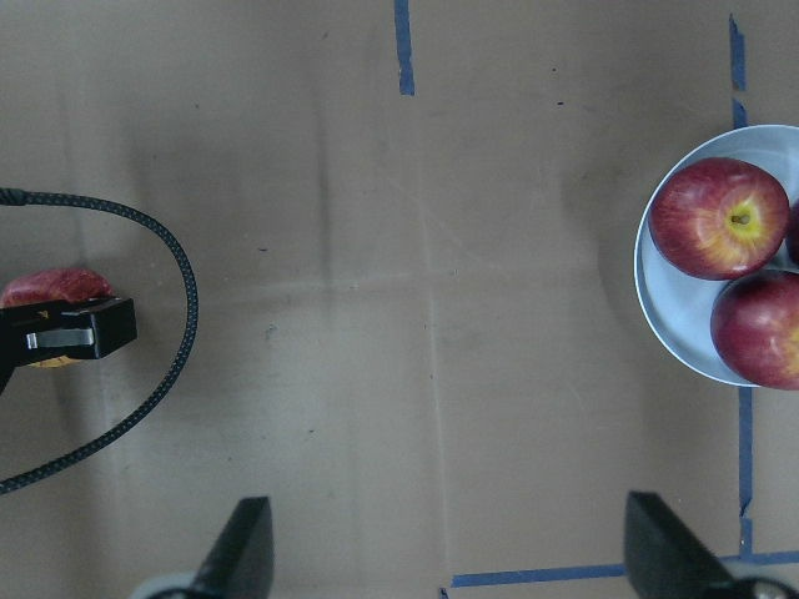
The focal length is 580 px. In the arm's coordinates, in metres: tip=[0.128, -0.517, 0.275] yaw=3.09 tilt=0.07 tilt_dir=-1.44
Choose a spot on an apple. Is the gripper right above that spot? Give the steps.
Apple: at (719, 215)
Going straight down, the gripper lands at: (424, 363)
Offset right in the image ≈ 0.179 m
Offset up in the image ≈ 0.096 m
Image right, in the arm's axes = (cos(yaw), sin(yaw)) = (cos(3.09), sin(3.09)) = (-0.999, 0.052)
Image up, in the arm's axes = (-sin(yaw), cos(yaw)) = (-0.052, -0.999)
Move = offset right × image right + offset up × image up = 0.179 × (-0.999, 0.052) + 0.096 × (-0.052, -0.999) = (-0.184, -0.087) m
New position = tip + move = (0.128, -0.517) + (-0.184, -0.087) = (-0.056, -0.604) m
Length of the move = √((-0.184)² + (-0.087)²) = 0.204 m
Lined up (within 0.02 m)? 0.204 ≥ 0.02, so no
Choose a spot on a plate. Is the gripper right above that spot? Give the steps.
Plate: at (676, 300)
Going straight down, the gripper lands at: (424, 363)
Offset right in the image ≈ 0.181 m
Offset up in the image ≈ 0.042 m
Image right, in the arm's axes = (cos(yaw), sin(yaw)) = (cos(3.09), sin(3.09)) = (-0.999, 0.052)
Image up, in the arm's axes = (-sin(yaw), cos(yaw)) = (-0.052, -0.999)
Move = offset right × image right + offset up × image up = 0.181 × (-0.999, 0.052) + 0.042 × (-0.052, -0.999) = (-0.183, -0.033) m
New position = tip + move = (0.128, -0.517) + (-0.183, -0.033) = (-0.055, -0.550) m
Length of the move = √((-0.183)² + (-0.033)²) = 0.186 m
Lined up (within 0.02 m)? 0.186 ≥ 0.02, so no
